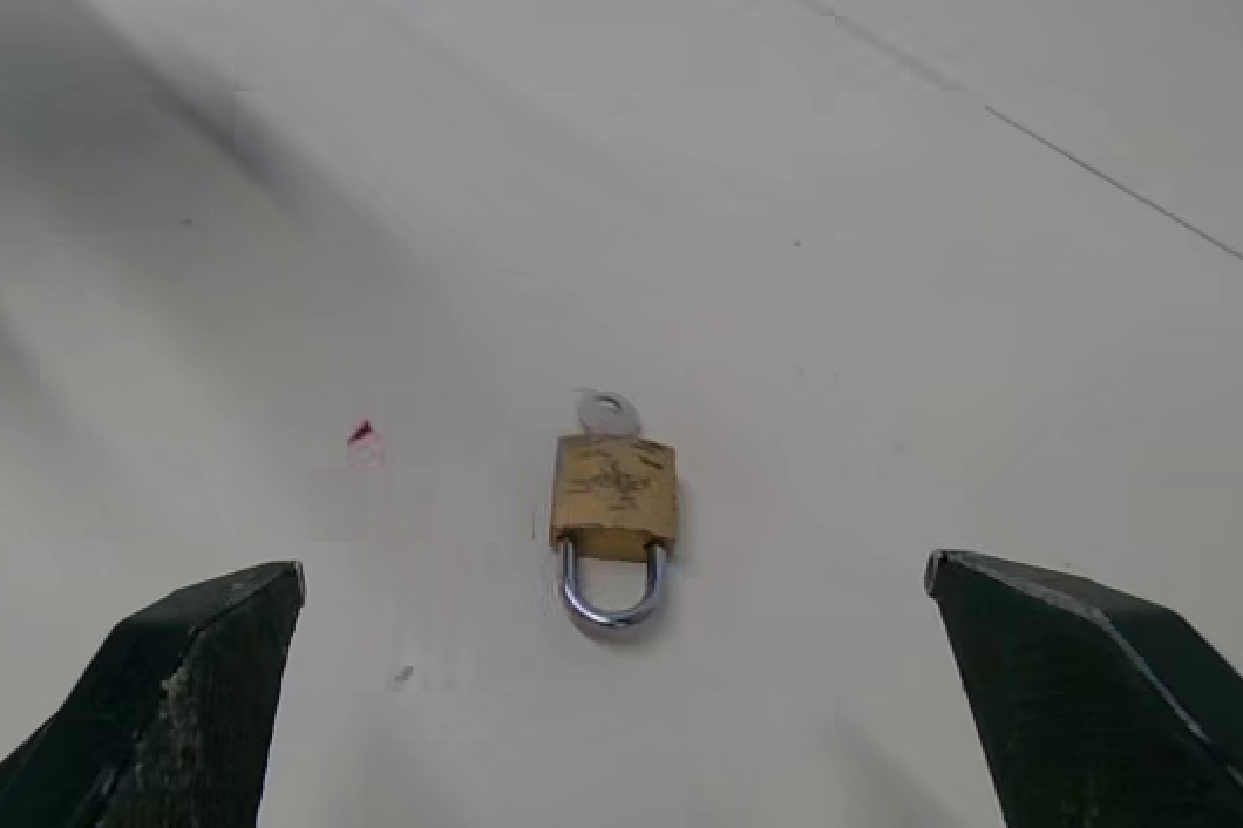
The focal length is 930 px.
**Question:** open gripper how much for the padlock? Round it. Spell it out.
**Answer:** Two centimetres

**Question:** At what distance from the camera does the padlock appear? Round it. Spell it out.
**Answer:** Seventeen centimetres

